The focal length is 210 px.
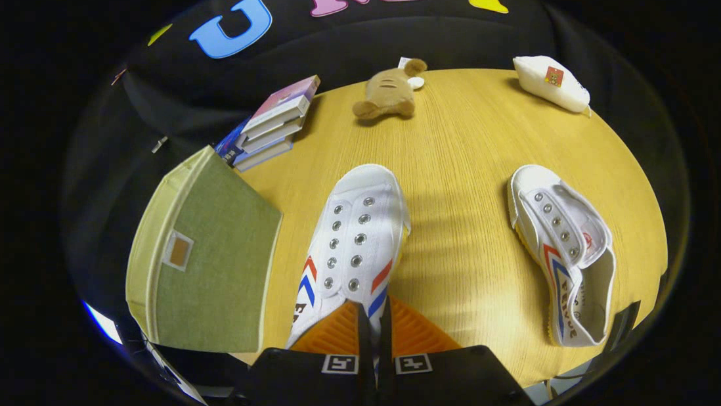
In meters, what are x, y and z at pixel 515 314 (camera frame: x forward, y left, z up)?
(0.144, -0.152, -0.126)

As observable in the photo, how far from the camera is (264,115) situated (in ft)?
1.383

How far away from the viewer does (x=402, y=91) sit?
37.7cm

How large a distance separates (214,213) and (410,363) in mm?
252

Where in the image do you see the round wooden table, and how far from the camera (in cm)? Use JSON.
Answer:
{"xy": [464, 139], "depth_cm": 30.9}

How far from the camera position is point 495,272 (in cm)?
18.1

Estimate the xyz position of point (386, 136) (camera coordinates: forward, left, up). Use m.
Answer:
(0.378, -0.046, 0.141)

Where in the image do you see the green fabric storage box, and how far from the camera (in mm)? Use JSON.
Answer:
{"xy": [214, 265], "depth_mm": 196}

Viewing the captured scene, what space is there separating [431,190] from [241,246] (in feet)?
0.860

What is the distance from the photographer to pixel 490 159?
26.7 centimetres

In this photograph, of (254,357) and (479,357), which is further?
(254,357)

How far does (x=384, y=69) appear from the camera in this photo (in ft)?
1.947

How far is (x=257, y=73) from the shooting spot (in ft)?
1.885

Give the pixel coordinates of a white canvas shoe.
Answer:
(355, 232)

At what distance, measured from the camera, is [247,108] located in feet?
2.378

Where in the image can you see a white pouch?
(552,82)

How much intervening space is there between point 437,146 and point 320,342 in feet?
1.080

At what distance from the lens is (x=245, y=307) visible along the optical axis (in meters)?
0.220

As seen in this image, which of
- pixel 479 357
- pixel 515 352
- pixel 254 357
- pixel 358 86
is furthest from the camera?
pixel 358 86

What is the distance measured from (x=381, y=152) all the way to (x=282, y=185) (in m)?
0.201

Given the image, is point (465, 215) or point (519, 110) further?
point (519, 110)

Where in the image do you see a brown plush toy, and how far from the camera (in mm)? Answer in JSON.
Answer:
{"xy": [386, 93], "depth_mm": 373}
